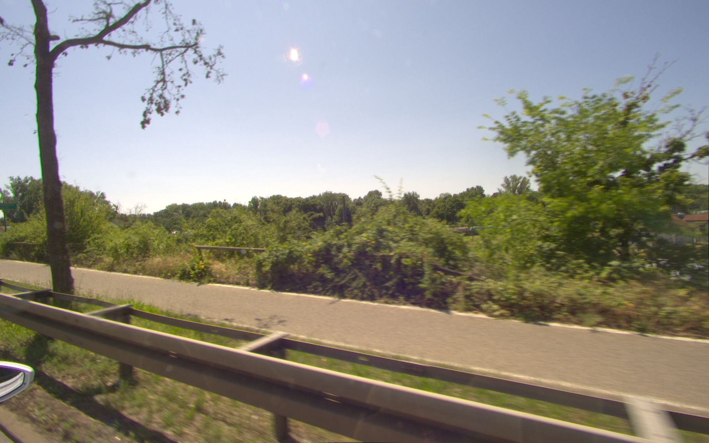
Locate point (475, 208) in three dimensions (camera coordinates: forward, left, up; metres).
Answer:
(6.72, -2.24, 0.36)

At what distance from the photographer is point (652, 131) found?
5.71m

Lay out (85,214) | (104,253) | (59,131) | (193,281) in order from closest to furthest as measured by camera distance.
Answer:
1. (59,131)
2. (193,281)
3. (104,253)
4. (85,214)

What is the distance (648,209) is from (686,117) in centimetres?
385

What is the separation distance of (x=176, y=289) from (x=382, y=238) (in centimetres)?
449

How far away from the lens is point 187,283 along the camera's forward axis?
828 cm

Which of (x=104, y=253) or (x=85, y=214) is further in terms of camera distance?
(x=85, y=214)

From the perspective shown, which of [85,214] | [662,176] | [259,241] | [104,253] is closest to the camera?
[662,176]

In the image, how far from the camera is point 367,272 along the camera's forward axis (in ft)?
21.3

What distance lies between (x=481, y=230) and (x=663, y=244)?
4.32 metres

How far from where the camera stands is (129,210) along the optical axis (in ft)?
83.2

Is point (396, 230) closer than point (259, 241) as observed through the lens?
Yes

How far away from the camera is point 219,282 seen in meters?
8.18

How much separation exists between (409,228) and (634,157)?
12.4ft

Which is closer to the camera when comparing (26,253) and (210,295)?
(210,295)

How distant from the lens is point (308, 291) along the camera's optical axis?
6.92 meters

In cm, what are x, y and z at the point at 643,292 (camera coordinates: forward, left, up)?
(441, -350, -75)

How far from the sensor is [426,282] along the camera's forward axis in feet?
18.7

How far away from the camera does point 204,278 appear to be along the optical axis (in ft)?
27.4

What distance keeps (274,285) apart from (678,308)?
6.27 meters

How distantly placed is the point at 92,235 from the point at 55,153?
10.3m

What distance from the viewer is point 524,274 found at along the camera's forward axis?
18.4 ft

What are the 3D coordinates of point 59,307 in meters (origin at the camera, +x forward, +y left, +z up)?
(5.33, 4.35, -1.12)
